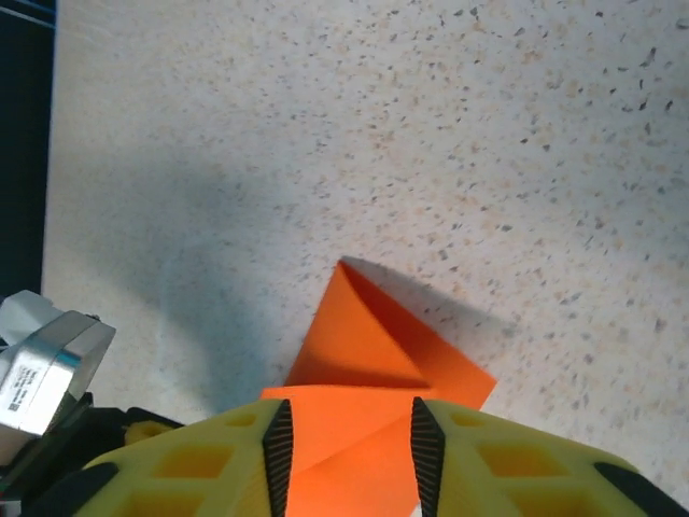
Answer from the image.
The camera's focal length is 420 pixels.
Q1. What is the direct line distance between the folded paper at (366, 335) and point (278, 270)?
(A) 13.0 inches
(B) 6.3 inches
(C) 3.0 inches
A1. C

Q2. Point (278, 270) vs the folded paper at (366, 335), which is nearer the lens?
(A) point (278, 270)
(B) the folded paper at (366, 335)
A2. B

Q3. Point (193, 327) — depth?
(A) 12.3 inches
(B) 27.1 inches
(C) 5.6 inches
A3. A

